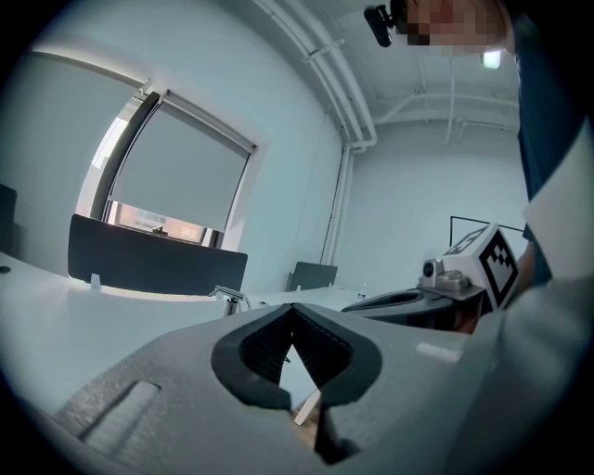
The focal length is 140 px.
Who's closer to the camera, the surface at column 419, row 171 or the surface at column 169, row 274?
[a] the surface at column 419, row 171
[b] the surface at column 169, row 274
[b] the surface at column 169, row 274

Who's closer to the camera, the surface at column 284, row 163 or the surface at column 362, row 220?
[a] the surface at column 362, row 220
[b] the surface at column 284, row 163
[b] the surface at column 284, row 163

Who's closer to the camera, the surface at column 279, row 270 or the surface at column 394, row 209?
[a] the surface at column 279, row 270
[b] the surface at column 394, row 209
[a] the surface at column 279, row 270

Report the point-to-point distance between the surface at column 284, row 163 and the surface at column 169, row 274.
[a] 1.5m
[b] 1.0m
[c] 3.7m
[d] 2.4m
[b] 1.0m

